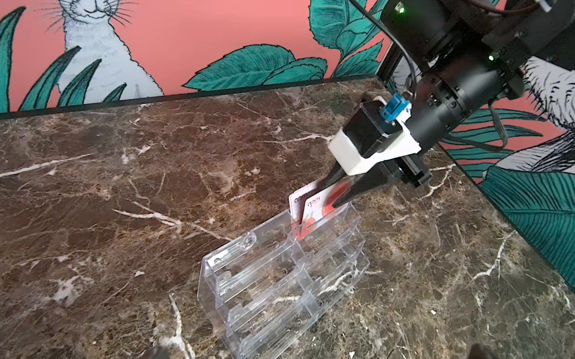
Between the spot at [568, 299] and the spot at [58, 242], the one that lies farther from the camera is the spot at [568, 299].
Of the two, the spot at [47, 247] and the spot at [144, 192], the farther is the spot at [144, 192].
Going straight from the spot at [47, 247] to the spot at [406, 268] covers 454 mm.
